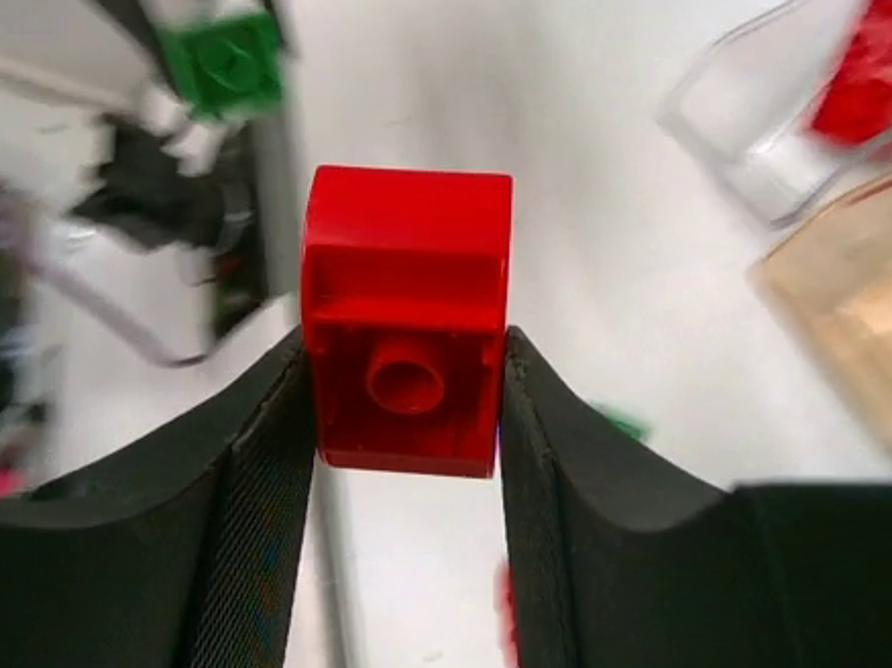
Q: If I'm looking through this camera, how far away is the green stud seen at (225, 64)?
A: About 10.2 inches.
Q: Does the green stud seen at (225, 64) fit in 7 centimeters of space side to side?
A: Yes.
